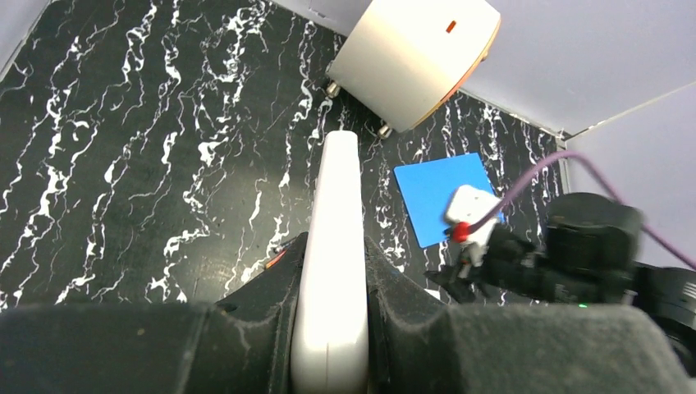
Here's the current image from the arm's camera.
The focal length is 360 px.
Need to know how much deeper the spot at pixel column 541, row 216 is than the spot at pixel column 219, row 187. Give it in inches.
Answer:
The depth offset of the spot at pixel column 541, row 216 relative to the spot at pixel column 219, row 187 is 12.3 inches.
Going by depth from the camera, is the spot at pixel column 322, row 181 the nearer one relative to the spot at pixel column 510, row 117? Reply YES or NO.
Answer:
YES.
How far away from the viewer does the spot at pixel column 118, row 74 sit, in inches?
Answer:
The depth of the spot at pixel column 118, row 74 is 20.0 inches.
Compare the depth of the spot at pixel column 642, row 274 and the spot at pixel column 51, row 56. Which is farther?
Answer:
In this photo, of the spot at pixel column 642, row 274 and the spot at pixel column 51, row 56, the more distant one is the spot at pixel column 51, row 56.
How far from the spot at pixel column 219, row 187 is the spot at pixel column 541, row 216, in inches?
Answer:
The distance of the spot at pixel column 541, row 216 from the spot at pixel column 219, row 187 is about 28.6 inches.
